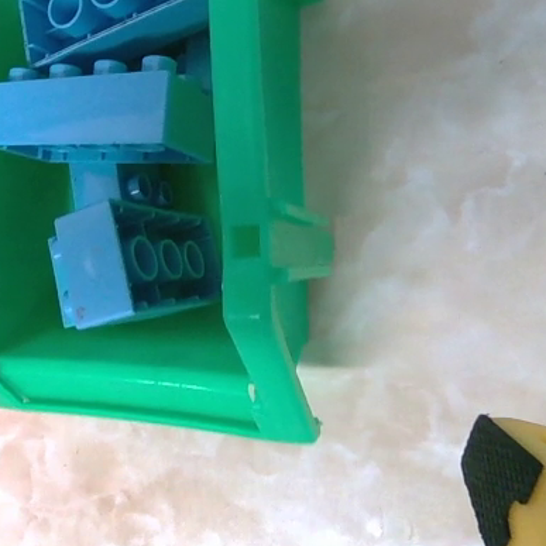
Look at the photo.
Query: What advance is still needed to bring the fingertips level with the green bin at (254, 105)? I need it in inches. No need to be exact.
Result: Approximately 2 in.
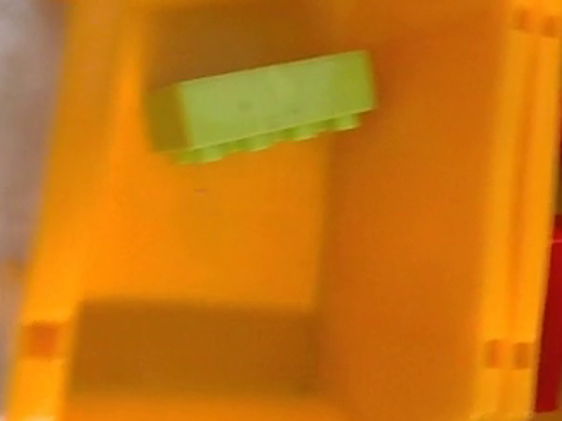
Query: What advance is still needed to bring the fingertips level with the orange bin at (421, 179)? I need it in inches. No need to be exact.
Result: Approximately 4 in.
